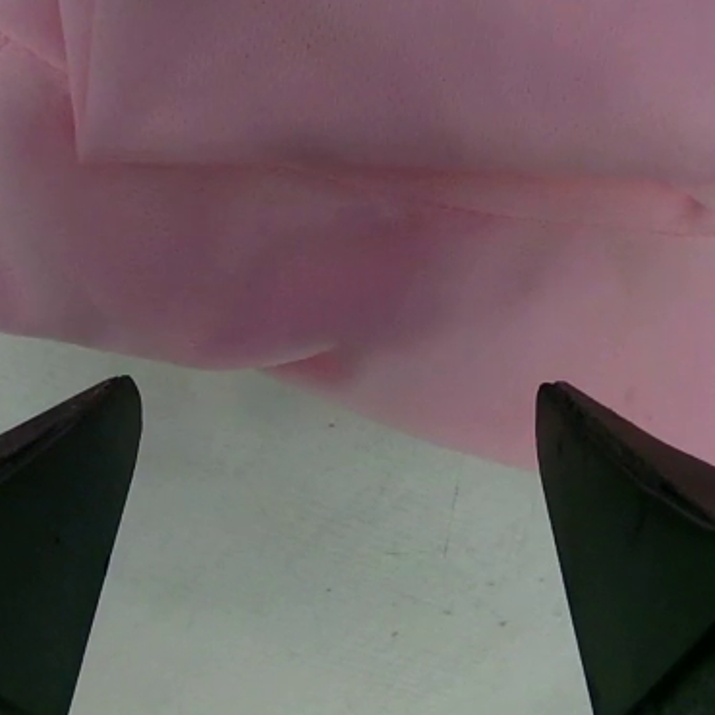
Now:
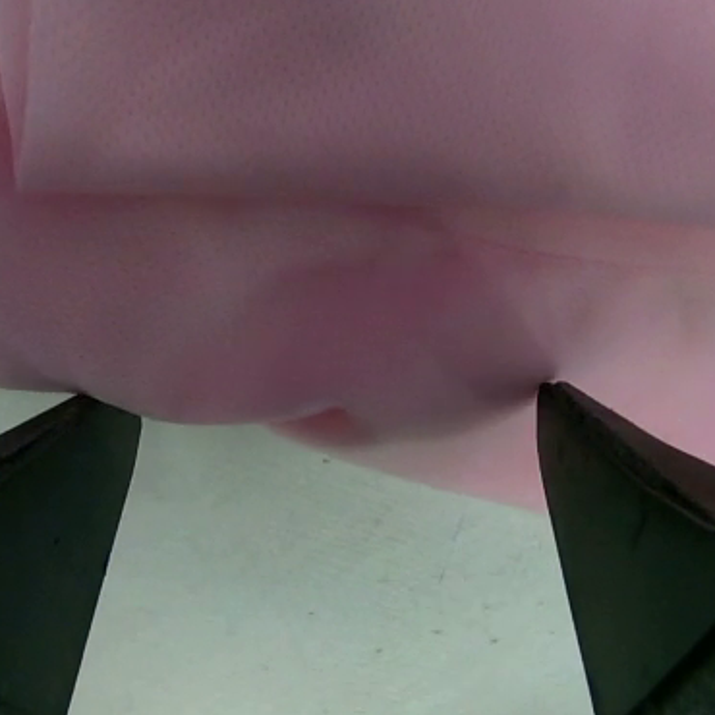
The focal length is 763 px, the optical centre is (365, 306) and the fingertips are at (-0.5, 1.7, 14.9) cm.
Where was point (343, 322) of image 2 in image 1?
[333, 278]
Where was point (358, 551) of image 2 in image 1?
[367, 521]
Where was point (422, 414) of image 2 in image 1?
[407, 364]
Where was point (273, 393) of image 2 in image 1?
[281, 341]
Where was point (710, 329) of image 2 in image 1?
[643, 282]
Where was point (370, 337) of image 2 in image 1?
[356, 291]
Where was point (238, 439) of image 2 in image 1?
[253, 402]
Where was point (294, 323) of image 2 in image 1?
[293, 278]
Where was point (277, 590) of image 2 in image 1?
[296, 564]
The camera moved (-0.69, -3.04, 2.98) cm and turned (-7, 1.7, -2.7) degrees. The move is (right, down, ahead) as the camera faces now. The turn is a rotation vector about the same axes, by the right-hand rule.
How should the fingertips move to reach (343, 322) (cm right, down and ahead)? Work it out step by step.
Same point in image 1: (333, 278)
Lens distortion: small
With the camera's turn undone = (333, 278) rotated by (7, -1.7, 2.7) degrees = (313, 182)
Disparity in y = 182 - 322 = -140 px
Pixels from centre = 182 - 306 = -124 px
Depth = (focal length × move down - pixels from centre × move ahead) / disparity = (763 × (-3.04) - (-124) × 2.98) / (-140) = (-2319.52 - (-369.52)) / (-140) = -1950 / (-140) = 13.9 cm
Right of the camera = (x - centre x) × depth / focal length = (343 - 365) × 13.9 / 763 = -0.4 cm
Down from the camera = (y - centre y) × depth / focal length = (322 - 306) × 13.9 / 763 = 0.3 cm
From the fingertips = (right, down, depth) - fingertips = (-0.4, 0.3, 13.9) - (-0.5, 1.7, 14.9) = (0.1, -1.4, -1.0) cm
Is that point where the fingertips would close? maybe
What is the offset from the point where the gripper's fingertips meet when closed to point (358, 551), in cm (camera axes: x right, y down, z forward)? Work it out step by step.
Same point in image 1: (367, 521)
Lens distortion: small
With the camera's turn undone = (367, 521) rotated by (7, -1.7, 2.7) degrees = (337, 423)
Disparity in y = 423 - 551 = -128 px
Pixels from centre = 423 - 306 = 117 px
Depth = (focal length × move down - pixels from centre × move ahead) / disparity = (763 × (-3.04) - 117 × 2.98) / (-128) = (-2319.52 - 348.66) / (-128) = -2668.18 / (-128) = 20.8 cm
Right of the camera = (x - centre x) × depth / focal length = (358 - 365) × 20.8 / 763 = -0.2 cm
Down from the camera = (y - centre y) × depth / focal length = (551 - 306) × 20.8 / 763 = 6.7 cm
From the fingertips = (right, down, depth) - fingertips = (-0.2, 6.7, 20.8) - (-0.5, 1.7, 14.9) = (0.3, 5.0, 5.9) cm
Is that point where the fingertips would close? no
